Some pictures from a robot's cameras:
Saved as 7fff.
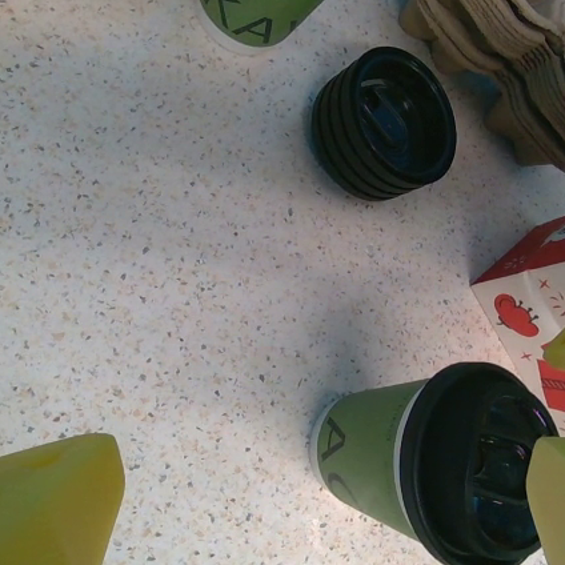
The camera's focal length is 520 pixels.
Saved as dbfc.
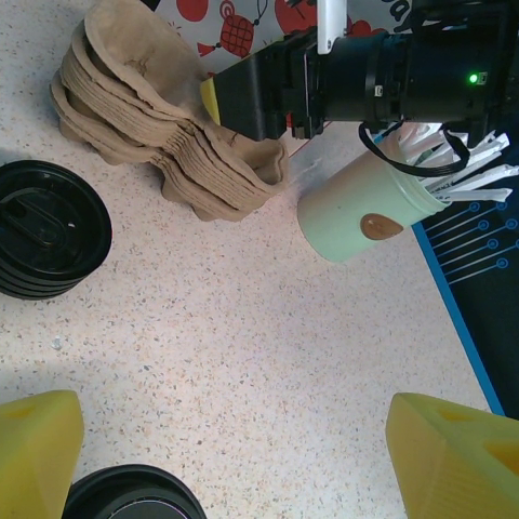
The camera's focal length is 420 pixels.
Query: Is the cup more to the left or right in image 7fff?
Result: right
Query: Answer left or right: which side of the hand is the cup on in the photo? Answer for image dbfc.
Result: right
